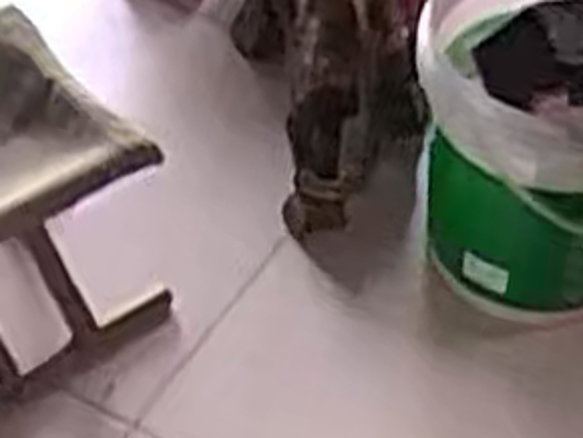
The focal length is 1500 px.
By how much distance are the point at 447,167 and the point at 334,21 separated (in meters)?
0.24

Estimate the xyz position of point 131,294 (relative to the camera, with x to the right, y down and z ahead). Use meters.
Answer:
(-0.185, 0.088, 1.768)

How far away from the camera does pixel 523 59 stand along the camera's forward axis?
1480 millimetres

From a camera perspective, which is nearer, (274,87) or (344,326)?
(344,326)

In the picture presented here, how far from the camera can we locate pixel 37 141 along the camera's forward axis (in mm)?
1568

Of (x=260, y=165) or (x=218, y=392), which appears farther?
(x=260, y=165)

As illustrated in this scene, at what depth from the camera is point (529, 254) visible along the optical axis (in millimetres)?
1668

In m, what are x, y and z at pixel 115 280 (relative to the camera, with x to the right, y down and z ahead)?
(-0.204, 0.072, 1.771)

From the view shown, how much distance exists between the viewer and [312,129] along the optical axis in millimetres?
1797

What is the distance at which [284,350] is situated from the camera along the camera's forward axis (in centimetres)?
174.2

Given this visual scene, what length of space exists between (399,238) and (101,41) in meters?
0.54

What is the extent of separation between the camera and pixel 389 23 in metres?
1.78

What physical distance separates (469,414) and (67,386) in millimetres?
461

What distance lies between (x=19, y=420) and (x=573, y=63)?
2.359 feet

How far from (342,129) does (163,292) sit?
285 millimetres

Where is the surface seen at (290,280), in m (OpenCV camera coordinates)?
(-0.001, 0.073, 1.783)

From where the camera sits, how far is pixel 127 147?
1.53 metres

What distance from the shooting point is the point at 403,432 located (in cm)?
168.7

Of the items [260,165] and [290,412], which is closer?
[290,412]

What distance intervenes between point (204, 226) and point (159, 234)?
5.4 cm

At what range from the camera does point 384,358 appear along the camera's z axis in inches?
68.56
